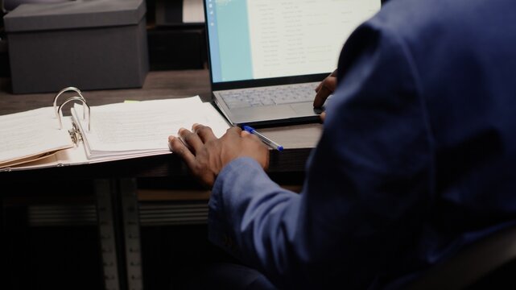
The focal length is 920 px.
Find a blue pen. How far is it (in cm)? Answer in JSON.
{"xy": [263, 138], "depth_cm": 134.2}
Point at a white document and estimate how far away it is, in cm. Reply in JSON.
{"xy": [142, 125], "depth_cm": 137.0}
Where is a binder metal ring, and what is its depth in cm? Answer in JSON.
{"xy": [84, 110], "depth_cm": 142.8}
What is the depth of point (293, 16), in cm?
156.5
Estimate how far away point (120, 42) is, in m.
1.65
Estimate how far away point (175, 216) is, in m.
2.01
